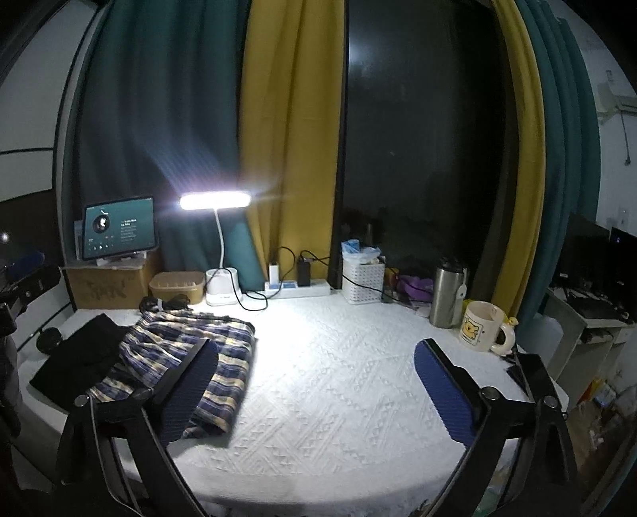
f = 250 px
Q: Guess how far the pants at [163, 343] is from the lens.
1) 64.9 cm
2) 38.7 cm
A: 2
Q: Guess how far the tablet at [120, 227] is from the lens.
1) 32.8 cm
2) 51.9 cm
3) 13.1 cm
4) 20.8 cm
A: 2
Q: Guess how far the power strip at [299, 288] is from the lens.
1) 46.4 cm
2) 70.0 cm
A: 2
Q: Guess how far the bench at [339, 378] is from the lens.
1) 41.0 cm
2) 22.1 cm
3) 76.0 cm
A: 1
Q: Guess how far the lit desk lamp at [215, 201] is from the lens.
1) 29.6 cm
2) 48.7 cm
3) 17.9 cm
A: 2
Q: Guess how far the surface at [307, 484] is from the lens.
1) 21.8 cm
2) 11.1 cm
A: 1
